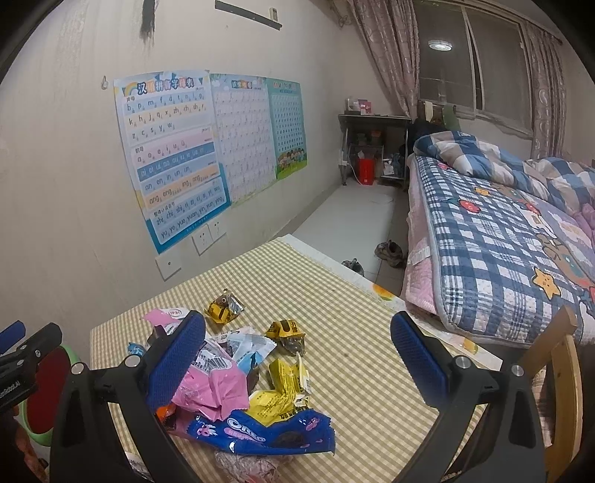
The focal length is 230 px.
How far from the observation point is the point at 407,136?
1811mm

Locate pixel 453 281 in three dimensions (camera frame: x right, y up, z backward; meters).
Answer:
(0.256, -0.050, -0.311)

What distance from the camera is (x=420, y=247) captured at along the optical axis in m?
0.469

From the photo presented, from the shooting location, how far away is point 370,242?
1.373 meters

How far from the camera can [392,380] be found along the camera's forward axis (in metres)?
0.242

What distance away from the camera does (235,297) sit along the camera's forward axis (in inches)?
15.72

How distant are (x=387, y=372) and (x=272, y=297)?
232 mm

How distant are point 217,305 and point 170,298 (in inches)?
5.59

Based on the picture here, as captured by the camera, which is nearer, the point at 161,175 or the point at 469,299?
the point at 469,299

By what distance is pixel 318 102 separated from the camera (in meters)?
1.478

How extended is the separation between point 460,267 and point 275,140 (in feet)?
3.588

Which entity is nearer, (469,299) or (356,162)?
(469,299)

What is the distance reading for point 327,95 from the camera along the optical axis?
63.10 inches

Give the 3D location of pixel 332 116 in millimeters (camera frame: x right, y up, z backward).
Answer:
(308, 1221, -1789)

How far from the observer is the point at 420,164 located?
116.8 centimetres

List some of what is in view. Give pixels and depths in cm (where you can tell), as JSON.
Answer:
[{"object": "bed", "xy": [501, 237]}, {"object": "pink wrapper", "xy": [211, 389], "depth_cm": 16.0}, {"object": "blue Oreo wrapper", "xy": [268, 433], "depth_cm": 16.3}]

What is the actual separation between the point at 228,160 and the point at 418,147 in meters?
1.254

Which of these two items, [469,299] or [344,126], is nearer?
[469,299]
